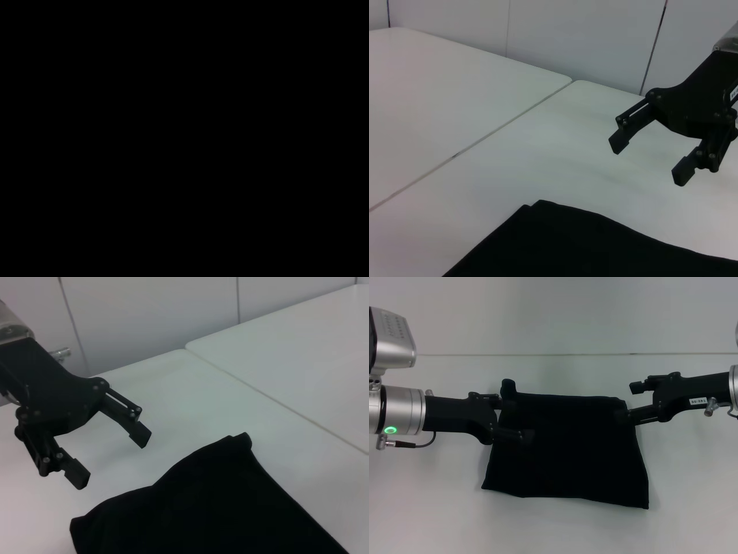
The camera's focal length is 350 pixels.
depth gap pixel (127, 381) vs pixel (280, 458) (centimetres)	25.7
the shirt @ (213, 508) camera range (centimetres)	39.8
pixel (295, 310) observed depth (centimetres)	91.4
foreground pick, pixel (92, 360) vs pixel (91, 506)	pixel (91, 506)
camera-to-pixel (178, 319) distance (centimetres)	84.4
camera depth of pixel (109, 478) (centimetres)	47.3
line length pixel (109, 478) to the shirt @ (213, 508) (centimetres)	15.6
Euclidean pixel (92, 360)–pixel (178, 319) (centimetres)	22.5
